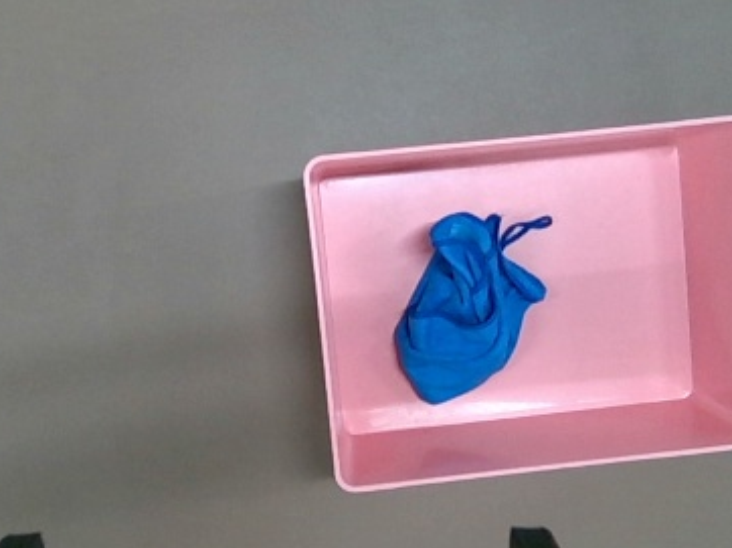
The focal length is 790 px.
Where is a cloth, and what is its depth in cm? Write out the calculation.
Location: (464, 310)
Endpoints: (417, 285), (522, 321)
Size in pixels = √((522 - 417)² + (321 - 285)²) = 111 px
Real size ≈ 8.7 cm
Depth = focal length · real size / size in pixels = 790 · 8.7 / 111 = 61.9 cm
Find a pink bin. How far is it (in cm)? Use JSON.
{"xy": [536, 464], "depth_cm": 57.4}
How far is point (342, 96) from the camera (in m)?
0.626
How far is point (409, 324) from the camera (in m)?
0.623
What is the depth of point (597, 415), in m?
0.641
